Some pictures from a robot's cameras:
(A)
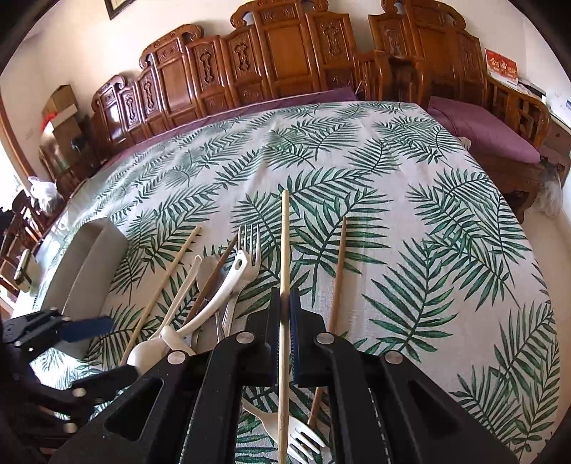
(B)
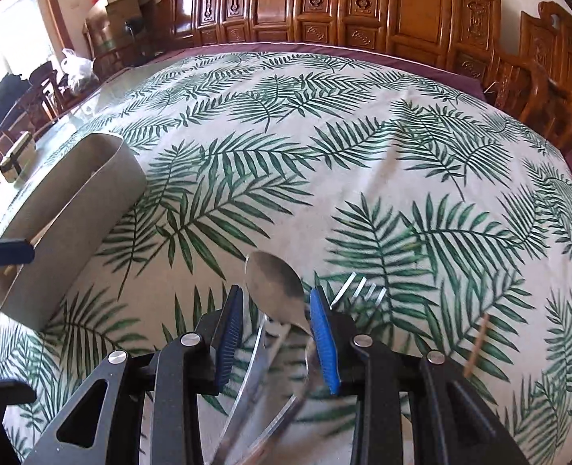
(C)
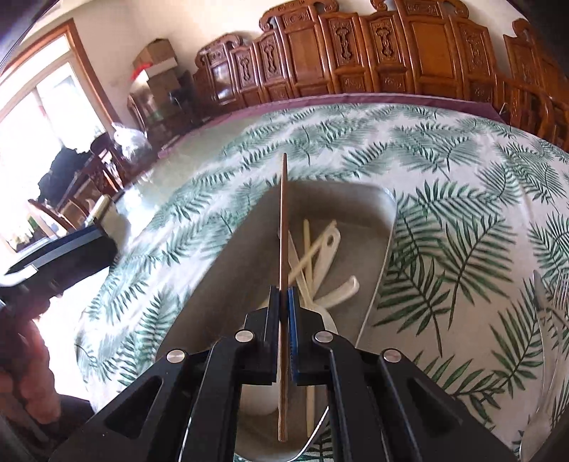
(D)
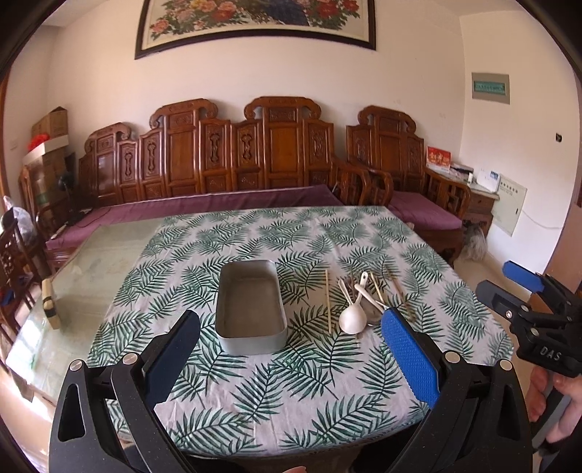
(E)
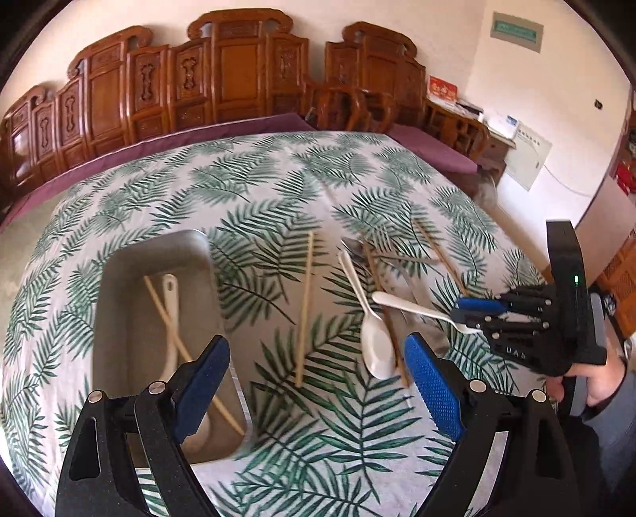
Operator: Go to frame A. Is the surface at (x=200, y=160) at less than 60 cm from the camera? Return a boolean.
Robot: True
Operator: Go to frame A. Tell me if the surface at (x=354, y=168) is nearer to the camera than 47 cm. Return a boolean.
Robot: True
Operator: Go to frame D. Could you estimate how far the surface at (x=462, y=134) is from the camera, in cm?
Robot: 146.9
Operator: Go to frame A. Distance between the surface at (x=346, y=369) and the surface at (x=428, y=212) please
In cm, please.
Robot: 20.4
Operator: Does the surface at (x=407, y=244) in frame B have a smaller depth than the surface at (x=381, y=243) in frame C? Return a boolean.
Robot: True
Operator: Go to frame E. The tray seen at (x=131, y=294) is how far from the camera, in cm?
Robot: 21.4
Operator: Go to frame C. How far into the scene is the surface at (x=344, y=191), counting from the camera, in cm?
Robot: 18.4
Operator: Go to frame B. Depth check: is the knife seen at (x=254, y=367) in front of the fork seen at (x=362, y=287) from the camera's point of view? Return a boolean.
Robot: True
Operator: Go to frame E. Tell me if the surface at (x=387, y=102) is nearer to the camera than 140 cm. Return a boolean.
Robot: True
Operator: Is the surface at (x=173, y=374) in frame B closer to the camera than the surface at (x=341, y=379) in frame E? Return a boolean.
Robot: True
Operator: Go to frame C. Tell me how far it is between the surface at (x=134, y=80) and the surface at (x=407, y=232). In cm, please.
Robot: 220.8
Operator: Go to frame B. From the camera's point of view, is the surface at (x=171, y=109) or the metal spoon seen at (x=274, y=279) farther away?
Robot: surface at (x=171, y=109)
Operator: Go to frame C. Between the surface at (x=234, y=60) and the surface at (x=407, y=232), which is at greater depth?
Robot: surface at (x=234, y=60)
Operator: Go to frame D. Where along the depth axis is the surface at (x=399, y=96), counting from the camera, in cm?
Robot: 131.4
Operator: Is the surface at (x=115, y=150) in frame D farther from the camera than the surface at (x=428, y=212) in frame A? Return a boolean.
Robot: True
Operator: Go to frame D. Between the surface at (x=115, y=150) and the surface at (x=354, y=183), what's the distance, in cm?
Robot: 172.8
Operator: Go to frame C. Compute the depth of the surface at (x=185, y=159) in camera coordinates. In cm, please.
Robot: 57.4
